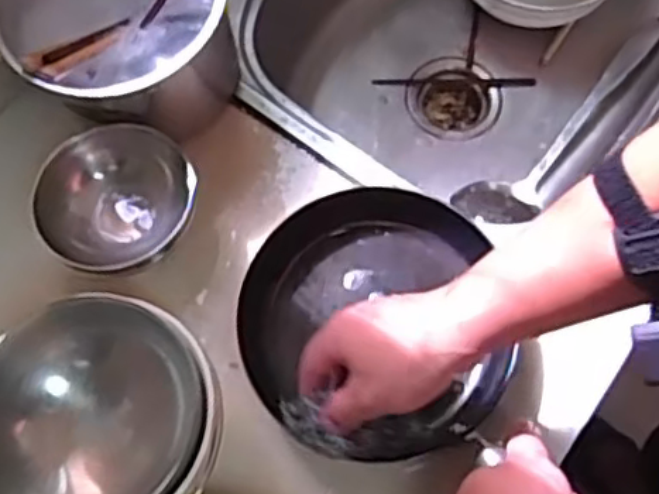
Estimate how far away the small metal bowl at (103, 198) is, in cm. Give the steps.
Edges: (31, 198), (196, 198)
Actual span ≈ 12.6 cm
Span in the image = 196 - 31 = 165 px
Focal length ≈ 830 px
Distance from the camera = focal length · actual span / span in the image = 830 · 12.6 / 165 = 63.4 cm
